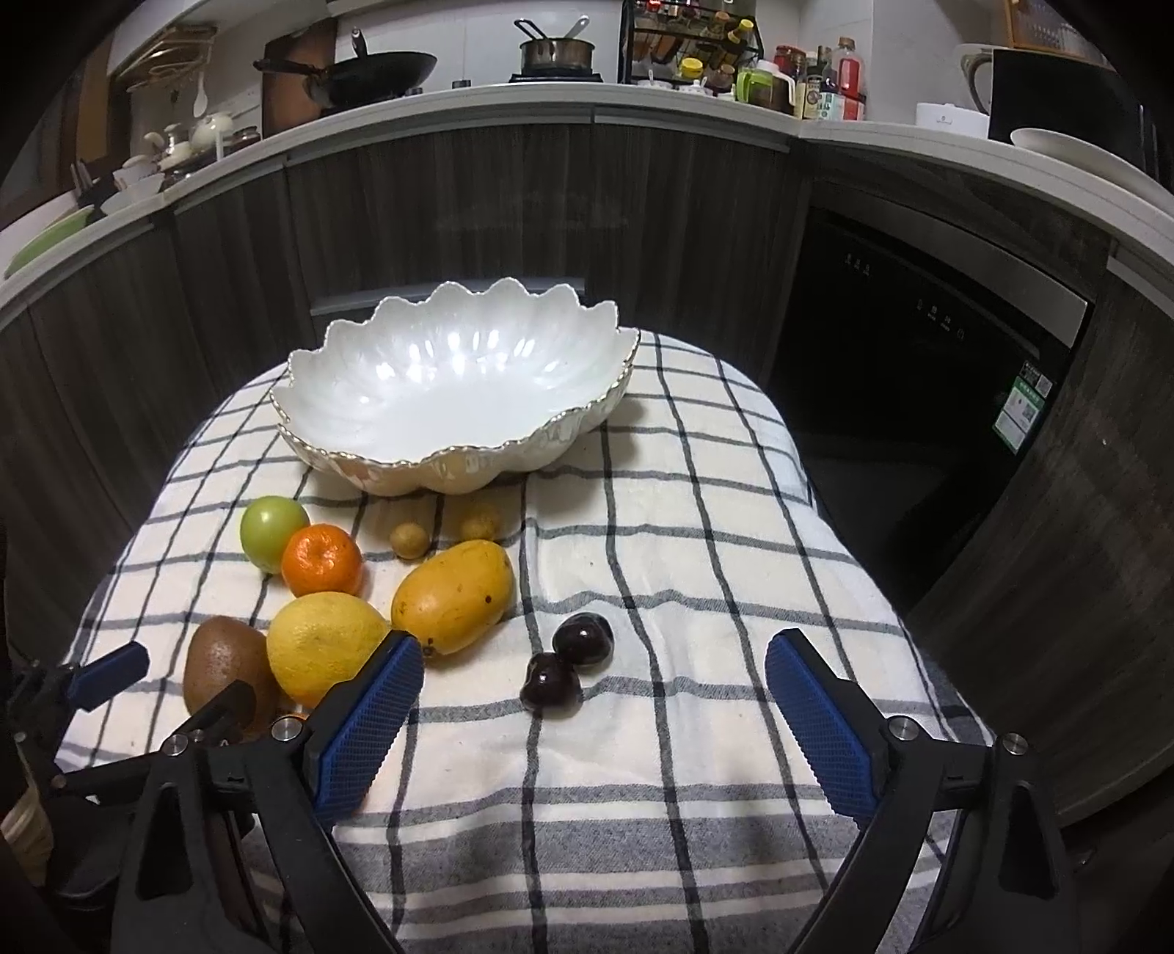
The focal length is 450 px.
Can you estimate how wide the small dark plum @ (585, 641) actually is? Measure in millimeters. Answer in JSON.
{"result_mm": 28}
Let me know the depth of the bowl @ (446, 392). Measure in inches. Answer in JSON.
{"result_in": 15.1}
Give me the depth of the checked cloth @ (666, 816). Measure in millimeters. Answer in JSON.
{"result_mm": 159}
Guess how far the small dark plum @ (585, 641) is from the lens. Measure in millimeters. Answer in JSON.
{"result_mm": 203}
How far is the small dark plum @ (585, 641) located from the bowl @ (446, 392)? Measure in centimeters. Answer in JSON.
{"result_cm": 27.7}
